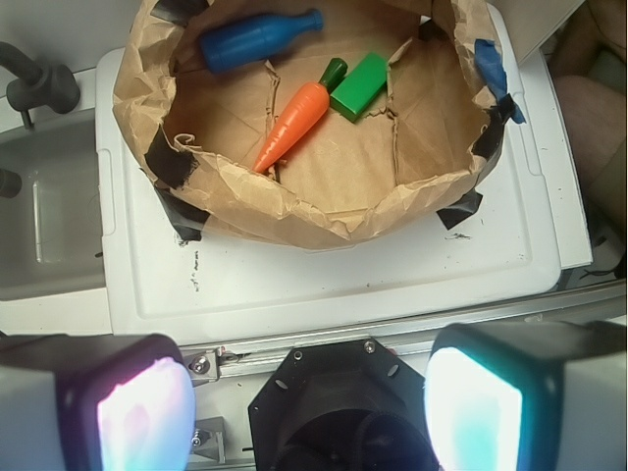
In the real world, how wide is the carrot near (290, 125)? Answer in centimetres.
~2.7 centimetres
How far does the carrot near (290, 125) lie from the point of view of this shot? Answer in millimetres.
~267 millimetres
